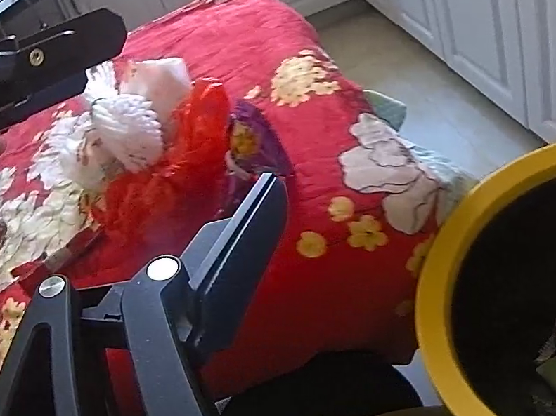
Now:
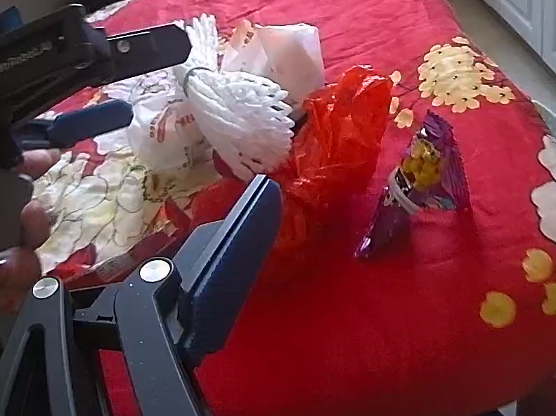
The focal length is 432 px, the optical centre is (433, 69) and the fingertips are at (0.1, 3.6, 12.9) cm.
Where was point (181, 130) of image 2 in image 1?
[97, 151]
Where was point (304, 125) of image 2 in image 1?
[174, 129]
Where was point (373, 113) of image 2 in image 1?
[215, 112]
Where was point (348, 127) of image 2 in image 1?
[198, 124]
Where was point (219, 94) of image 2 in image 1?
[111, 112]
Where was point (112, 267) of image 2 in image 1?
[56, 258]
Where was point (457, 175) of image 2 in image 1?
[276, 147]
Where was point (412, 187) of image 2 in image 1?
[239, 158]
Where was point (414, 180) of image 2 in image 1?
[239, 152]
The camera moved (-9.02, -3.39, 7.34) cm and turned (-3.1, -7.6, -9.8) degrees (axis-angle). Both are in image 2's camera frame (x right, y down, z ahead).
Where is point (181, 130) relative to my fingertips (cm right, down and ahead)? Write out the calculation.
Match in image 1: (97, 151)
Lens distortion: significant, but it mostly cancels in the depth
Corrected for the turn = (97, 151) rotated by (3.1, 7.6, 9.8) degrees = (176, 73)
Shift in y = 73 - 130 = -57 px
Pixels from centre = 73 - 69 = 4 px
Depth = (focal length * move down - pixels from centre * move ahead) / shift = (432 * (-3.39) - 4 * 7.34) / (-57) = (-1464.48 - 29.36) / (-57) = -1493.84 / (-57) = 26.2 cm
Right of the camera: about -17.6 cm
Down from the camera: about 4.2 cm
From the fingertips = (right, down, depth) - fingertips = (-17.6, 4.2, 26.2) - (0.1, 3.6, 12.9) = (-17.7, 0.6, 13.3) cm
Is that point where the fingertips would close? no
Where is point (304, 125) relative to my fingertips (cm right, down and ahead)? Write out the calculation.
Match in image 1: (174, 129)
Lens distortion: too large to triangulate
Depth by eye: about 25.5 cm
Right of the camera: about -7.9 cm
Down from the camera: about 3.5 cm
From the fingertips = (right, down, depth) - fingertips = (-7.9, 3.5, 25.5) - (0.1, 3.6, 12.9) = (-8.0, -0.1, 12.6) cm
Is that point where the fingertips would close? no
